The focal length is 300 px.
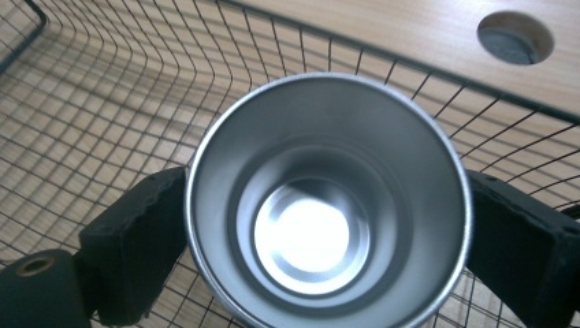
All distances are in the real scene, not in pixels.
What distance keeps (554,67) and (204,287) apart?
259 millimetres

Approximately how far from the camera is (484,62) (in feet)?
0.657

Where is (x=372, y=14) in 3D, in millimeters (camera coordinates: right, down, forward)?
(62, -111, 220)

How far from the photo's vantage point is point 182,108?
0.196m

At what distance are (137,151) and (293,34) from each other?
0.133 m

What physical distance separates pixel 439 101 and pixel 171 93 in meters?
0.176

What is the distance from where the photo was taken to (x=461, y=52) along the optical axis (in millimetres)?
204

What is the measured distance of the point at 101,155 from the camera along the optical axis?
0.187m

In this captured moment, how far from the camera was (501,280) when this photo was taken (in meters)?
0.072

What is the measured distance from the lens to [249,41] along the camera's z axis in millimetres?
215

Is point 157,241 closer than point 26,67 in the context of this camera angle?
Yes

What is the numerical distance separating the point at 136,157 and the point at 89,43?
0.111m

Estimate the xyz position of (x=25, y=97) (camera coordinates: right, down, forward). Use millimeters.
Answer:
(-185, -46, 207)

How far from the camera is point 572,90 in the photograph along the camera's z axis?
18.9 centimetres

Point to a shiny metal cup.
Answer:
(327, 205)

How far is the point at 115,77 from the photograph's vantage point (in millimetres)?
210

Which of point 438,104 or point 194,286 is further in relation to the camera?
point 438,104

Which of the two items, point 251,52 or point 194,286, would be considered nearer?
point 194,286
